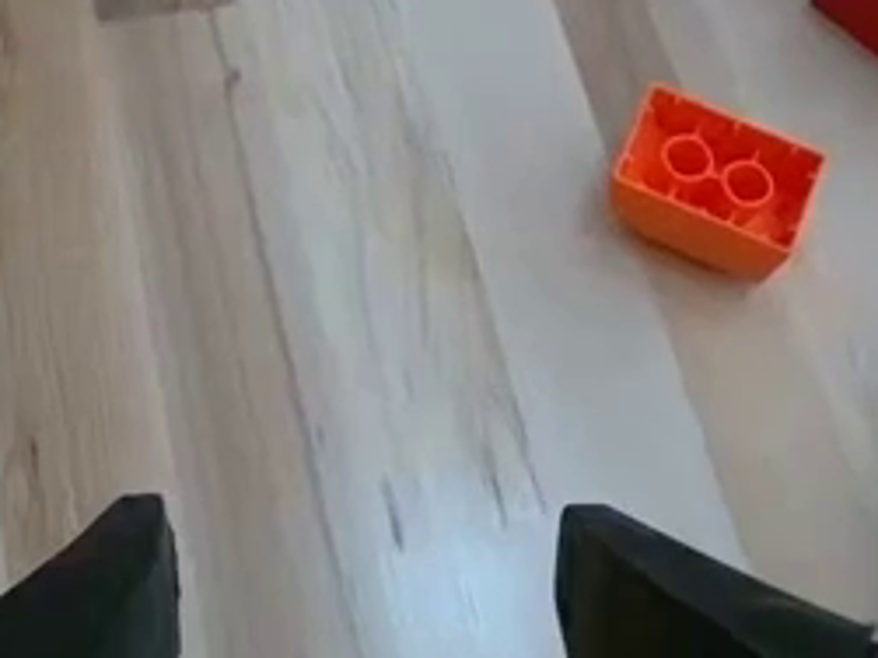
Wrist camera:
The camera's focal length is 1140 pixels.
Is the orange block at (718, 176) small enough across to fit a 3 cm opening?
[1] No
[2] Yes

1

What depth would a depth sensor at the camera report for the orange block at (718, 176)?
[1] 18.4 cm
[2] 29.0 cm

2

